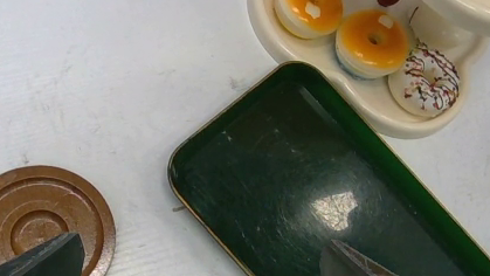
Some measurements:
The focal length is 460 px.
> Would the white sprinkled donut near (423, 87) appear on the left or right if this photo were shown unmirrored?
right
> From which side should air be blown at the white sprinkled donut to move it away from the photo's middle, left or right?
left
